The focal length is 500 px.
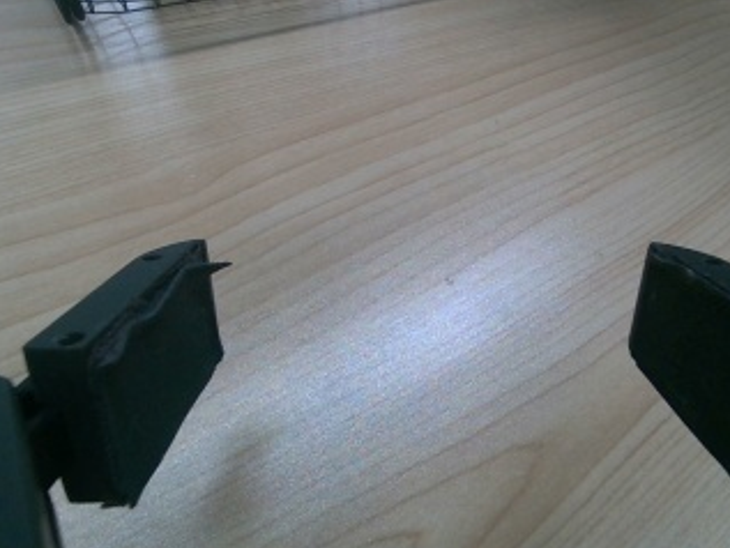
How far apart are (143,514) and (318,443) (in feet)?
0.137

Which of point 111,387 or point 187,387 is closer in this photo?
point 111,387

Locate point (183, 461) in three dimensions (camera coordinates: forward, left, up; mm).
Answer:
(122, 43, -45)

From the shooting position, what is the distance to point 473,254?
0.164 m

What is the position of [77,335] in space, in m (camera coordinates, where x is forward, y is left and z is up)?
(0.070, 0.039, -0.008)

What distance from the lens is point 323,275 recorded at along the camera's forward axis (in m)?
0.155

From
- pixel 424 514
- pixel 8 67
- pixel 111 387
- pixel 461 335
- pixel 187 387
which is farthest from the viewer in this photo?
pixel 8 67

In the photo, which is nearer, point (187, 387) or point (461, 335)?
point (187, 387)

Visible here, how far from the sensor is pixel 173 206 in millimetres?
165

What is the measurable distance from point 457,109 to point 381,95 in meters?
0.032

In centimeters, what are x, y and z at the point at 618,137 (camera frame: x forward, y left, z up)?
(20.7, -10.8, 5.9)

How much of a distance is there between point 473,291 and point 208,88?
13.0cm

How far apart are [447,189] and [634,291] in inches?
2.85

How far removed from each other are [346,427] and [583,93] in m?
0.186

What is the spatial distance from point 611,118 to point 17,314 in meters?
0.230

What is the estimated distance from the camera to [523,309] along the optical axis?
0.504 ft

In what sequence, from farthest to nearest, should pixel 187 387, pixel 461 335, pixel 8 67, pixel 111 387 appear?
pixel 8 67 > pixel 461 335 > pixel 187 387 > pixel 111 387

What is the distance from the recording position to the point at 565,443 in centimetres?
13.1

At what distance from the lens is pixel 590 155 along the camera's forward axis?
0.199 m

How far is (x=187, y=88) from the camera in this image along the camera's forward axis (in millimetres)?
198

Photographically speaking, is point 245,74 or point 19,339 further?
point 245,74

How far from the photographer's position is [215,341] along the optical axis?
0.106 m

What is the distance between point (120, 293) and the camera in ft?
0.261
